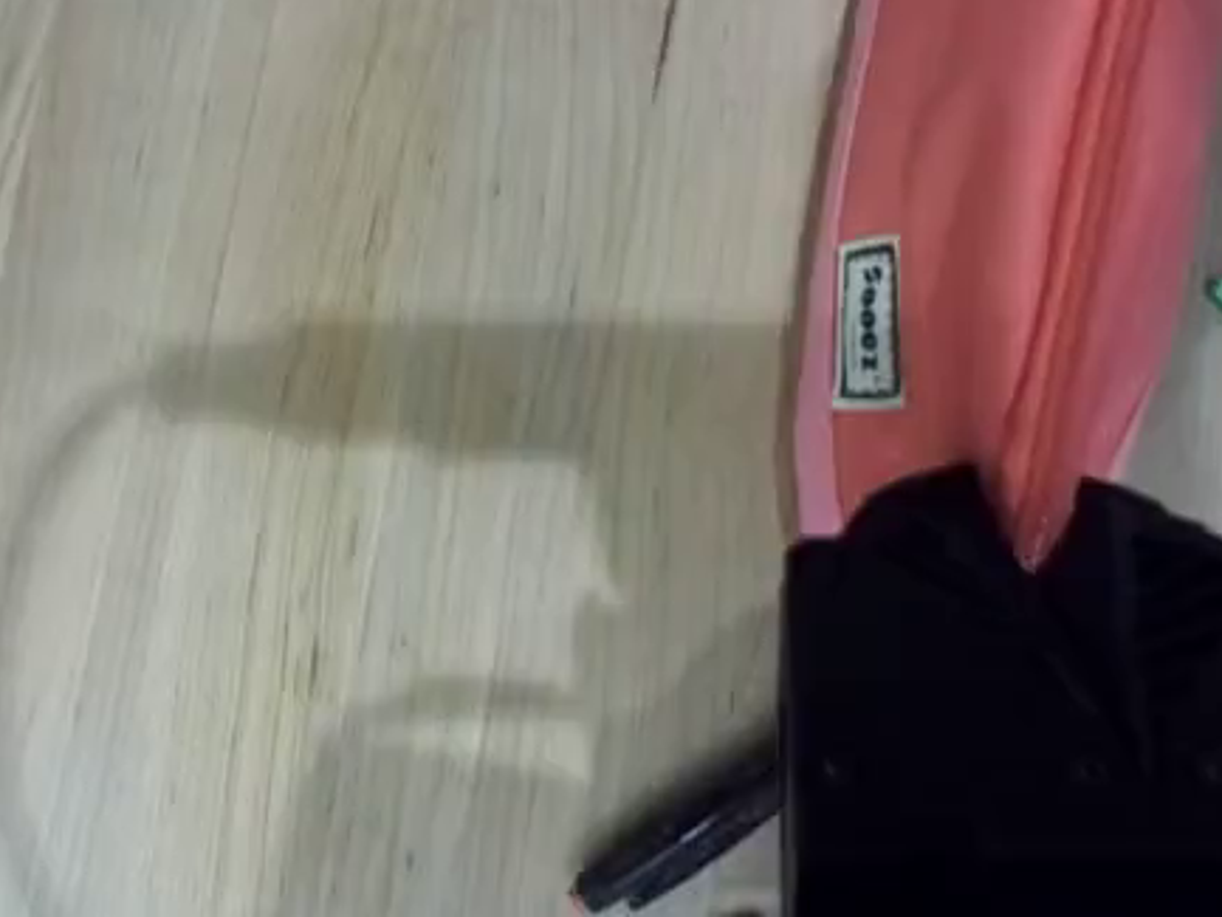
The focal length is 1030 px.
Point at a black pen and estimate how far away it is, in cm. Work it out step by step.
Pixel: (681, 847)
Edge pixels: (665, 805), (704, 863)
Apparent size = √((704 − 665)² + (863 − 805)²) = 70 px
Physical size ≈ 1.6 cm
Depth = focal length × physical size / apparent size = 1030 × 1.6 / 70 = 23.5 cm
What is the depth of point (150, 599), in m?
0.234
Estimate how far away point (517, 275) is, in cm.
25.1
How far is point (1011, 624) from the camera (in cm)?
12.3
